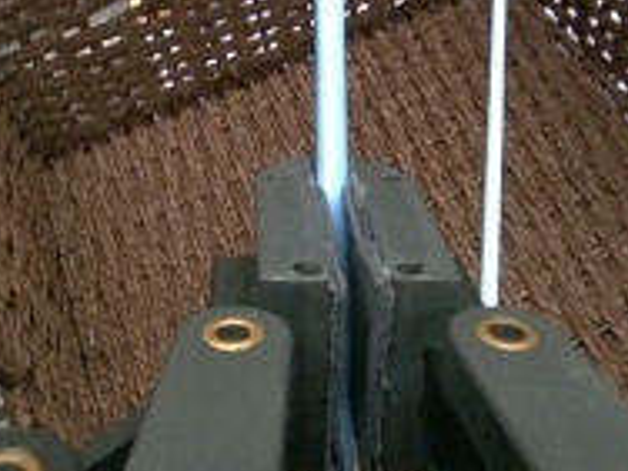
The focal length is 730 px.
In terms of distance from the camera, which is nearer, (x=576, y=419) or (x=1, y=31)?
(x=576, y=419)

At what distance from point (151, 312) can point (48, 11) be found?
13.1 cm

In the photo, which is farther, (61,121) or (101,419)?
(61,121)

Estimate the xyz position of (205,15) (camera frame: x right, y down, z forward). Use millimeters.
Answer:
(-49, -99, 317)

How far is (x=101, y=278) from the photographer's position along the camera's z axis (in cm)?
30.9

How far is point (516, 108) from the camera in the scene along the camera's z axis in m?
0.33

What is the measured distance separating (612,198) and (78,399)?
0.22 metres

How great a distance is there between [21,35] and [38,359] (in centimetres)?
13.5

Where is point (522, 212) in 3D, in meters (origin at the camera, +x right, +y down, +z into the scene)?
(0.084, -0.010, 0.303)

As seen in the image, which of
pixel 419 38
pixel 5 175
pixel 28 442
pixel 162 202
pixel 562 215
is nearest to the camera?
pixel 28 442

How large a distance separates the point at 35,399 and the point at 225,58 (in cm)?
18.4

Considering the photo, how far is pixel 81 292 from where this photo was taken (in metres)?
0.31

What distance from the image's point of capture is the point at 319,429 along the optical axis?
0.273 feet

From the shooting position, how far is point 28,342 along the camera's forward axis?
235 millimetres

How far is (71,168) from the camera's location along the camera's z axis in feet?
1.11

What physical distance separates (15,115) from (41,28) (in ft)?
0.15

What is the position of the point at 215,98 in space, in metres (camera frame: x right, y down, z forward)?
(-0.049, -0.067, 0.350)

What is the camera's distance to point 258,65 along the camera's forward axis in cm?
35.1

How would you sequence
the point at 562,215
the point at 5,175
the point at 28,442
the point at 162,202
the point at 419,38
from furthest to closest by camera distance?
the point at 419,38 > the point at 162,202 > the point at 562,215 > the point at 5,175 > the point at 28,442

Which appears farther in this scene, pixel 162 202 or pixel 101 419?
pixel 162 202

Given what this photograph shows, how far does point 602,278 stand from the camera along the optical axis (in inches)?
11.23

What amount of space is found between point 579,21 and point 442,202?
10.3 cm

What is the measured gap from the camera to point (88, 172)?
336 mm
